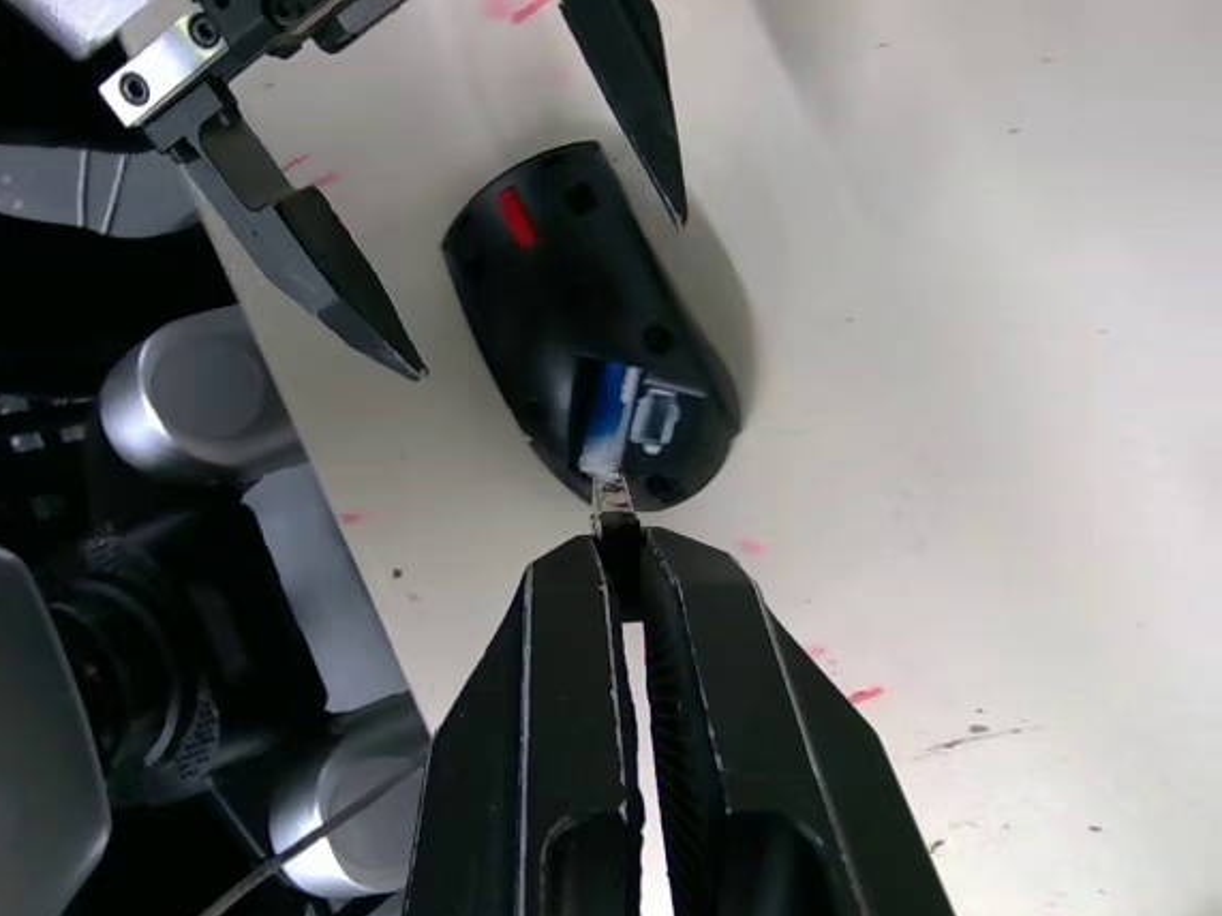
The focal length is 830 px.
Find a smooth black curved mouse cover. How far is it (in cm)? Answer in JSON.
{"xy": [611, 377], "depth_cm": 22.2}
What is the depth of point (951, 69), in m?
0.21
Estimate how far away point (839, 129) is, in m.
0.22
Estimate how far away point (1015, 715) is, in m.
0.22
